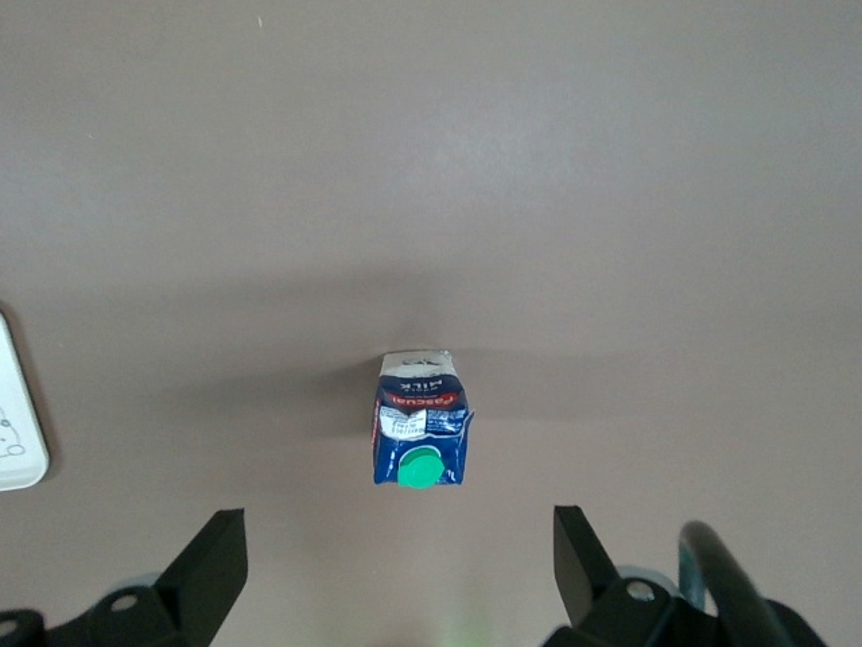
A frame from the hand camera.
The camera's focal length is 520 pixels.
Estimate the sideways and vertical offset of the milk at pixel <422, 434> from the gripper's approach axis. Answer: Right 0.2 inches; down 1.7 inches
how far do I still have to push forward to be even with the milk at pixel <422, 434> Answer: About 8.4 inches
